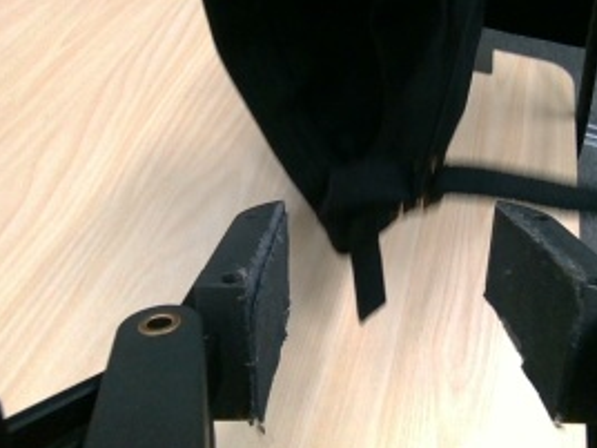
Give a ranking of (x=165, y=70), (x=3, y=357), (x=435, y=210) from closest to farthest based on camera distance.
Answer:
(x=3, y=357) < (x=435, y=210) < (x=165, y=70)

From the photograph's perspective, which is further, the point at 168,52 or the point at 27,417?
the point at 168,52

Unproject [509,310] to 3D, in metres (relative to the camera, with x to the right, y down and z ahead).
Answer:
(0.043, 0.018, 0.095)

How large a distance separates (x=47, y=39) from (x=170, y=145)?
0.173m

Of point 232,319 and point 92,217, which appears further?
point 92,217

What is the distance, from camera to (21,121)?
37.2 cm

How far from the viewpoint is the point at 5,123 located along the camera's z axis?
0.371 m

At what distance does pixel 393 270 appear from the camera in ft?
0.979

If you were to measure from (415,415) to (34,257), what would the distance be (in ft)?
0.779

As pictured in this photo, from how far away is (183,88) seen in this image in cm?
39.6

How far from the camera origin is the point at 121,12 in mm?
454

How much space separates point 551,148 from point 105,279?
33.0 centimetres

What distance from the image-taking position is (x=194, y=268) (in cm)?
29.9

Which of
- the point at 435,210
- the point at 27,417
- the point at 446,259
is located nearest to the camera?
the point at 27,417

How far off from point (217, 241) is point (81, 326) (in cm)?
8.7

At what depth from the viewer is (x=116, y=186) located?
13.26 inches

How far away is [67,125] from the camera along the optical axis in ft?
1.213

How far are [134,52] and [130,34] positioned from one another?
1.06 inches

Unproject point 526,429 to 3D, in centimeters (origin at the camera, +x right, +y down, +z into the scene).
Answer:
(12.0, 10.8, 24.5)

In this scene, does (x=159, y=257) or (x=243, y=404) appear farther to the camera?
(x=159, y=257)

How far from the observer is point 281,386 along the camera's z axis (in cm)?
25.9

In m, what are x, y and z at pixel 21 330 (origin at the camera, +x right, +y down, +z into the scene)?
(-0.148, 0.057, 0.278)

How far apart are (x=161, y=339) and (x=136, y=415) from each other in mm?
14
